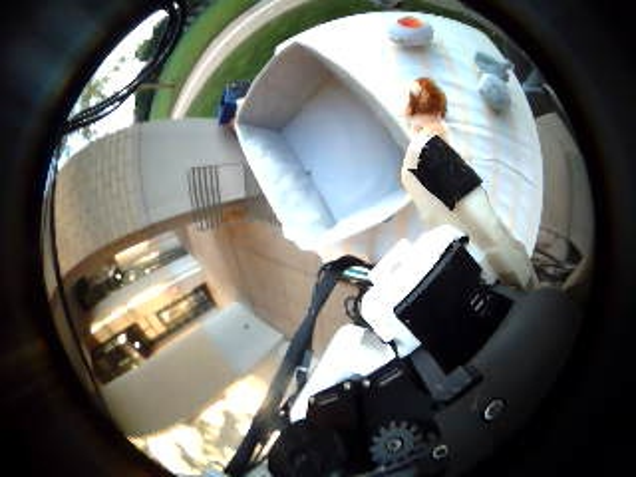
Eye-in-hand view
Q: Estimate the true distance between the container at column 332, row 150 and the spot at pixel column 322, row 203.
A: 132 mm
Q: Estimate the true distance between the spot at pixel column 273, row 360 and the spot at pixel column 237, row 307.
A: 1819 mm
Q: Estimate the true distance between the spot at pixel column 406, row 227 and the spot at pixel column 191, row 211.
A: 1438 mm
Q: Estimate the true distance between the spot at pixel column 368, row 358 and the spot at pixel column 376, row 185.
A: 322 mm
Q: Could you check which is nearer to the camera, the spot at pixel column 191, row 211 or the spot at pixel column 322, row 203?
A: The spot at pixel column 322, row 203
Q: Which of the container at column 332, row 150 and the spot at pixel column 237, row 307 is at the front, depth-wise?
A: The container at column 332, row 150
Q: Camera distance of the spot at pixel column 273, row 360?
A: 2394 mm
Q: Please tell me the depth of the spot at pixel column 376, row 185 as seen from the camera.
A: 304 mm
